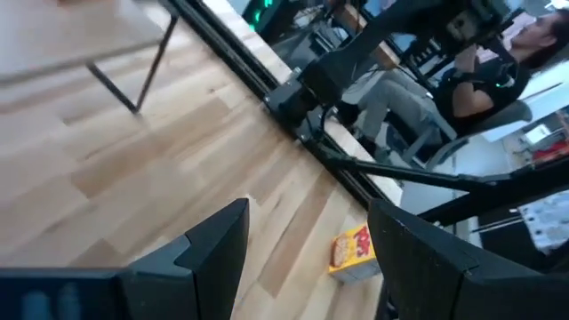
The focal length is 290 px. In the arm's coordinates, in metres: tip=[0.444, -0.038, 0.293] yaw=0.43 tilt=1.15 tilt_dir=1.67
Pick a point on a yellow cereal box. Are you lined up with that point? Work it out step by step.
Yellow cereal box: at (354, 266)
Spot straight below the gripper: below the image
Gap right in the image ≈ 0.292 m
Gap up in the image ≈ 0.111 m
Image right, in the arm's axes = (cos(yaw), sin(yaw)) = (cos(0.43), sin(0.43)) = (0.909, 0.417)
Image up, in the arm's axes = (-sin(yaw), cos(yaw)) = (-0.417, 0.909)
Move = gap right * image right + gap up * image up = 0.292 * (0.909, 0.417) + 0.111 * (-0.417, 0.909) = (0.219, 0.223) m
Target = tip + move = (0.444, -0.038) + (0.219, 0.223) = (0.663, 0.185) m
Length of the move = sqrt(0.219^2 + 0.223^2) = 0.313 m
Lined up (within 0.02 m)? 0.313 >= 0.02, so no
